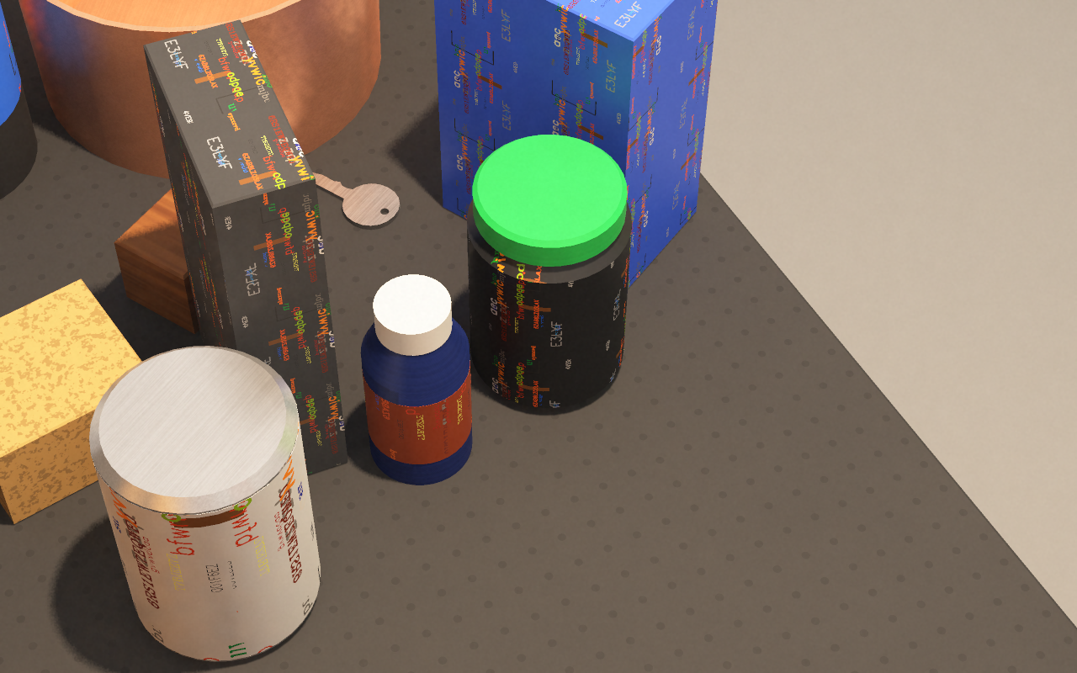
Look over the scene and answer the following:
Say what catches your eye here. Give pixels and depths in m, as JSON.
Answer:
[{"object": "key", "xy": [363, 203], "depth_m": 0.917}, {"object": "jar", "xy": [548, 270], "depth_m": 0.776}]

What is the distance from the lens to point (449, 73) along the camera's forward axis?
84.7 cm

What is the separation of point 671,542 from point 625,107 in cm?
17.6

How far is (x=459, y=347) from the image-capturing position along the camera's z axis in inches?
30.64

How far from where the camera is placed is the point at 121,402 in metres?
0.710

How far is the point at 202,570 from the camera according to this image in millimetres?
713

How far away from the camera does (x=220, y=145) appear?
703 millimetres

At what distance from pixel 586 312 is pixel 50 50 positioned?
0.286m

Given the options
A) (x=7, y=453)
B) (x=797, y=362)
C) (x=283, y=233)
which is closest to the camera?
(x=283, y=233)

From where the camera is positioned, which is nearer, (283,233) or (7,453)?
(283,233)

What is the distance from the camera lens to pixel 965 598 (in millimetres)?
789

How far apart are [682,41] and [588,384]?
0.484 ft

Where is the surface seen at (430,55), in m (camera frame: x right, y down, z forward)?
(-0.053, -0.139, 0.983)

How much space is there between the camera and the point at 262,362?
72.5 centimetres

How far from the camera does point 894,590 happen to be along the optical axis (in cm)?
79.1

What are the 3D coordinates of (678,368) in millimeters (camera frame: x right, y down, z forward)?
(61, 14, 861)

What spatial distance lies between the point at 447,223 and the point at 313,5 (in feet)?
0.381

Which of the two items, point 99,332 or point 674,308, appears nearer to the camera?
point 99,332
